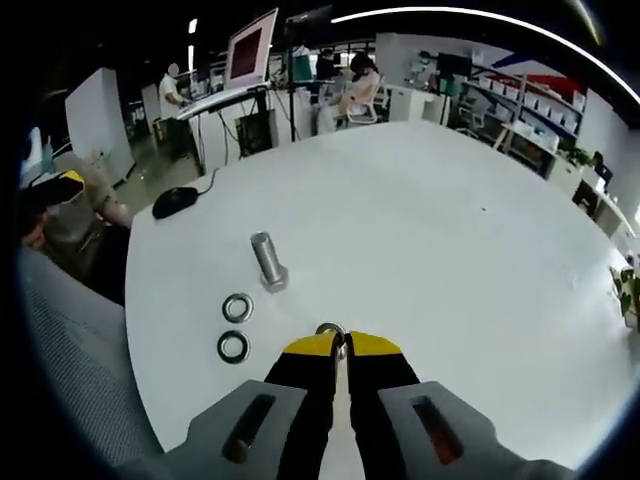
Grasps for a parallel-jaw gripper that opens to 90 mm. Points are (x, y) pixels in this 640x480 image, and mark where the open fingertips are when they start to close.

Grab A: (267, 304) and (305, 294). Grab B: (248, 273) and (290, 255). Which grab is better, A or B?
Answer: B

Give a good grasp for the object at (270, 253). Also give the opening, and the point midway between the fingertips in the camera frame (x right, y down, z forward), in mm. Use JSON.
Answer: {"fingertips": [[238, 266], [298, 252]], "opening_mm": 63, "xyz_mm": [-67, 22, 200]}

